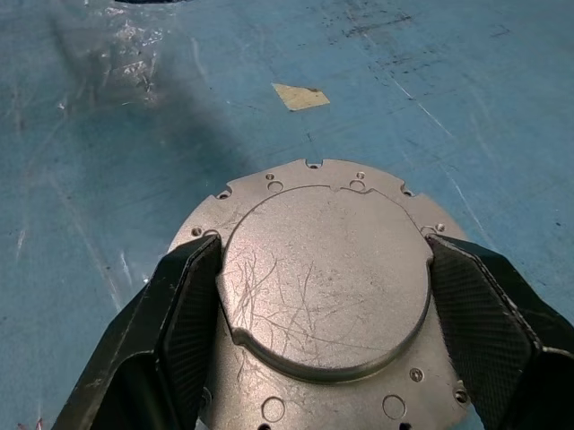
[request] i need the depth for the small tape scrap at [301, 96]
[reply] I'd estimate 0.200m.
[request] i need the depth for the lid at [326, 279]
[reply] I'd estimate 0.089m.
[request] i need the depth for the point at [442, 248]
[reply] I'd estimate 0.092m.
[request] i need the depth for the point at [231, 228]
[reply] I'd estimate 0.104m.
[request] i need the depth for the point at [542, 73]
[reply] I'd estimate 0.208m.
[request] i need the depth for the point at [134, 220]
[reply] I'd estimate 0.152m.
